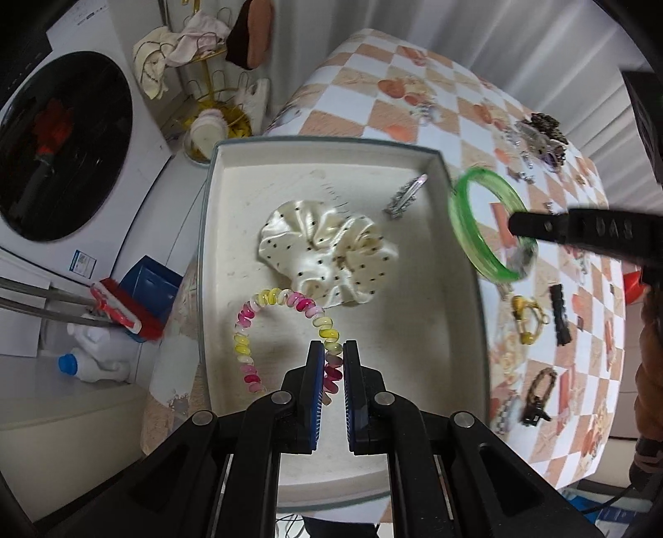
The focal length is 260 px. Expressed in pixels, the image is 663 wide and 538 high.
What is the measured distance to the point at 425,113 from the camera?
27.6 cm

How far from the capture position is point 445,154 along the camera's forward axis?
10.25 inches

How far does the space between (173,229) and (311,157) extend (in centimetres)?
75.4

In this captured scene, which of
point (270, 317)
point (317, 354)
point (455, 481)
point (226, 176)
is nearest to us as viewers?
point (455, 481)

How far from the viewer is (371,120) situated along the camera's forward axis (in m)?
0.25

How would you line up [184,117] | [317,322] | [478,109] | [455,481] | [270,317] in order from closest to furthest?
[455,481]
[317,322]
[270,317]
[478,109]
[184,117]

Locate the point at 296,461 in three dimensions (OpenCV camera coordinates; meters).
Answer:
(-0.030, 0.140, 0.163)

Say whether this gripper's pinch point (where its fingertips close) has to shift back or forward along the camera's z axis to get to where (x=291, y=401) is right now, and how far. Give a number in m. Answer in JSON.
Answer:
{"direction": "back", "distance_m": 0.056}

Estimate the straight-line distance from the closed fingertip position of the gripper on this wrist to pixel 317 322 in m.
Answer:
0.02

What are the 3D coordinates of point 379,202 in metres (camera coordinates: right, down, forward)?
(0.041, -0.072, 0.220)

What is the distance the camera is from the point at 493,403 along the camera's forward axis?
200 millimetres

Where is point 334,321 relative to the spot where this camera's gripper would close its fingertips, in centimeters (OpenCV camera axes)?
(0.0, -0.6, 5.9)

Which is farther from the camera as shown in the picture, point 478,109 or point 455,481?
point 478,109

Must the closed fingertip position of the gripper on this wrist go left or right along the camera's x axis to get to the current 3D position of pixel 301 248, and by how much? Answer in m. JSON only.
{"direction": "left", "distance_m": 0.020}

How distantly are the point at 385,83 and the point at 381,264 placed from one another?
0.988 ft

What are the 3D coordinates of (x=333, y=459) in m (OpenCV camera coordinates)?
(-0.001, 0.140, 0.167)

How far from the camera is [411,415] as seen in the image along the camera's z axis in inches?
2.60

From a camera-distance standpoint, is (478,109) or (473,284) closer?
(473,284)

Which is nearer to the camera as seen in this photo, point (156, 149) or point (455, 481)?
point (455, 481)

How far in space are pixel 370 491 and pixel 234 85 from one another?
1.18 m

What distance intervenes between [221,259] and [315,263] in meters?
0.08

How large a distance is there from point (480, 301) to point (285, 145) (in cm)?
20.8

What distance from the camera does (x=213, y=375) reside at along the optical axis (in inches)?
6.09

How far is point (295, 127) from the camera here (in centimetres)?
23.2

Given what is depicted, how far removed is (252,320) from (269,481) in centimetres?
14.4

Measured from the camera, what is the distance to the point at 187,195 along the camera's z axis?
2.534 feet

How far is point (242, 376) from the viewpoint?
0.556 ft
